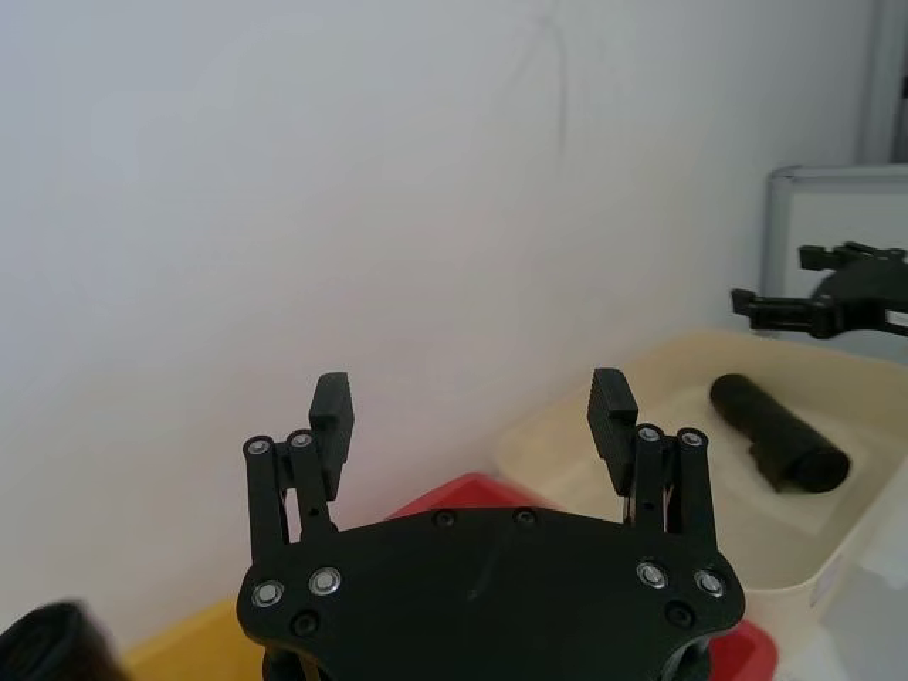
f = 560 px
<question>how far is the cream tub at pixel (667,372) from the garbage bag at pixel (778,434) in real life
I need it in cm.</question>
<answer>About 17.3 cm.</answer>
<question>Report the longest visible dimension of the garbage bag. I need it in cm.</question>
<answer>About 17.7 cm.</answer>
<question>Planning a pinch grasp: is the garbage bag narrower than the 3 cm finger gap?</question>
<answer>No.</answer>
